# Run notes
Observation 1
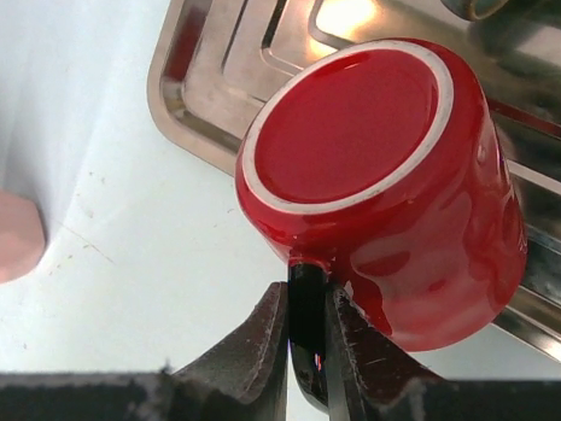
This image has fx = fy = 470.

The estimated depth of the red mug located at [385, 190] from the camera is 12.3 cm.
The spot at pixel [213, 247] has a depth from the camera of 28.8 cm.
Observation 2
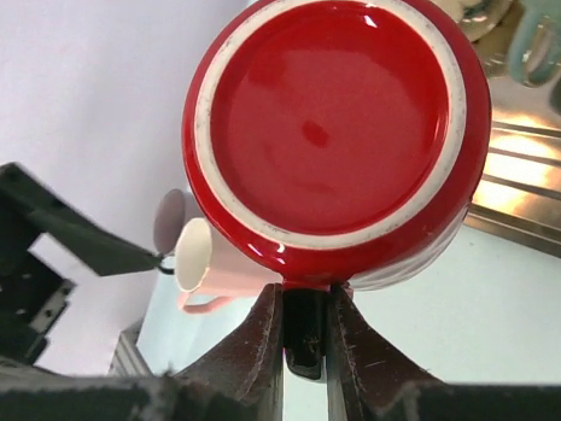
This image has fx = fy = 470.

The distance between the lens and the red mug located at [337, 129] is 11.8 cm.
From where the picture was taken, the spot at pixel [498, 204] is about 36.2 cm away.
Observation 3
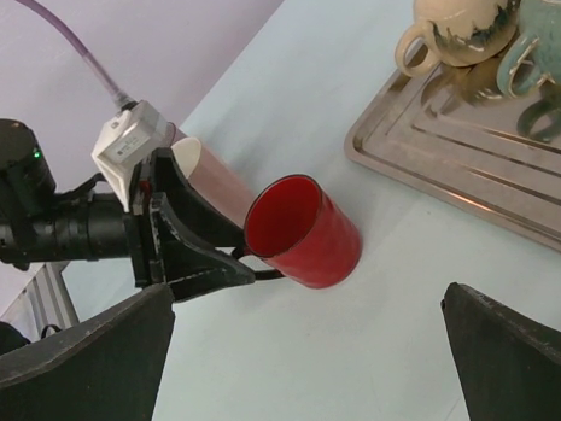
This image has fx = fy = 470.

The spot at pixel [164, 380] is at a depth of 54.4 cm.
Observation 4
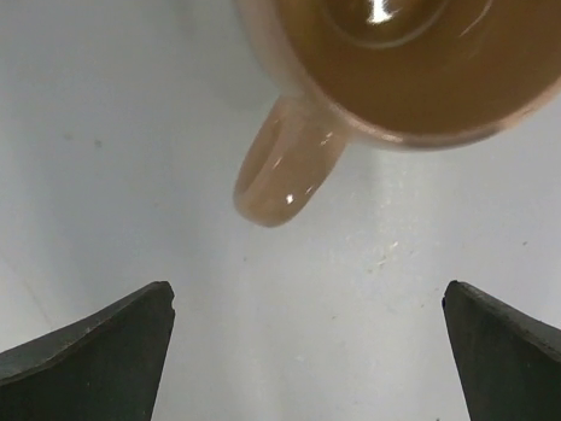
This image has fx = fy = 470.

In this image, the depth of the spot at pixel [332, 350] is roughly 24.9 cm.
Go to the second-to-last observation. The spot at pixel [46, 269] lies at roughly 88.4 cm from the camera.
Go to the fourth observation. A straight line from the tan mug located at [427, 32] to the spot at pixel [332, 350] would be 16.1 cm long.
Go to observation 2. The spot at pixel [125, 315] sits 90.5 cm from the camera.
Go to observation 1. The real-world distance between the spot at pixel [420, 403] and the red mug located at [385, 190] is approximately 9.3 cm.
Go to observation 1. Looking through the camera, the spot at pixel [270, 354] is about 8.9 cm away.
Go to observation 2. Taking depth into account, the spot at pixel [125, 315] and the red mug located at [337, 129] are 87.3 cm apart.
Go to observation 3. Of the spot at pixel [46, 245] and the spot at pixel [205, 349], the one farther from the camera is the spot at pixel [205, 349].
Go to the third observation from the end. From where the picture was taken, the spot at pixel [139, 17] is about 75.7 cm away.
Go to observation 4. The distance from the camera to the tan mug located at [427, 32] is 17.5 cm.
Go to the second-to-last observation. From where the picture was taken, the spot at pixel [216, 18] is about 87.4 cm away.
